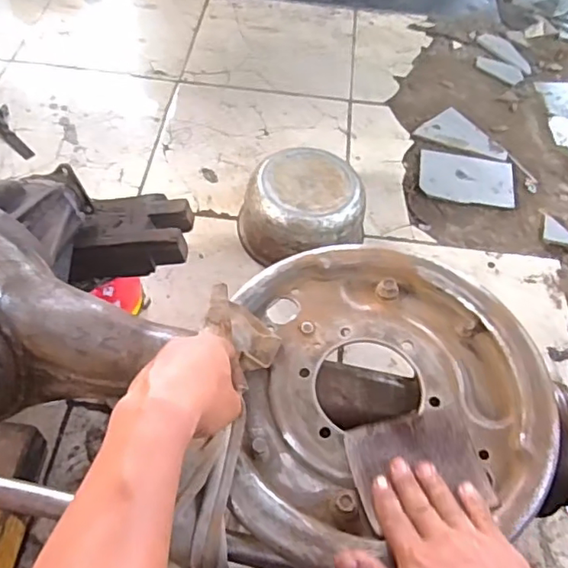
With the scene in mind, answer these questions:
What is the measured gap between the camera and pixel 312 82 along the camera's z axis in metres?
1.30

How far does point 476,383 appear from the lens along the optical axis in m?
0.51

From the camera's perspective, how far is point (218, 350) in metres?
0.42

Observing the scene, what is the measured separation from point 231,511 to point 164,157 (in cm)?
84.8

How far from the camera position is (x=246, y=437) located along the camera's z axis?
0.48 metres

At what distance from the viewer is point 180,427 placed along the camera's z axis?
34.8cm

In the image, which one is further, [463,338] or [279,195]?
[279,195]

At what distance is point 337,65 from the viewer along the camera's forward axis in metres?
1.35

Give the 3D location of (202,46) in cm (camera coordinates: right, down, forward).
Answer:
(-19.9, -58.0, 136.4)

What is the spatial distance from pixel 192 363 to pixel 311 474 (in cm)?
15.4

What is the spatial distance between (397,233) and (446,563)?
77.3 centimetres

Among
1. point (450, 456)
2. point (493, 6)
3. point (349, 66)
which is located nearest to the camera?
point (450, 456)

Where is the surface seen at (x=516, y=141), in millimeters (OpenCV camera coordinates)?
(505, -311, 1257)

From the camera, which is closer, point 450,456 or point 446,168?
point 450,456

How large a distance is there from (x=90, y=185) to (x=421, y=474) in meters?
0.86

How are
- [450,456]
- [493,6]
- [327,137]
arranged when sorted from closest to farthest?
[450,456]
[327,137]
[493,6]

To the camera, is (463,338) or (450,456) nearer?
(450,456)

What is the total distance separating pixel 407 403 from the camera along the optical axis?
0.53 m

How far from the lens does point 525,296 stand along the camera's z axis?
1.02 metres

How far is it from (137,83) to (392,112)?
0.58 metres

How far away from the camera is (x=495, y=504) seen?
1.449 ft

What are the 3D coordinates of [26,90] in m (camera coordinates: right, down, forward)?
(-0.568, -0.426, 1.215)

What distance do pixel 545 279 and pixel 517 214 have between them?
0.532ft
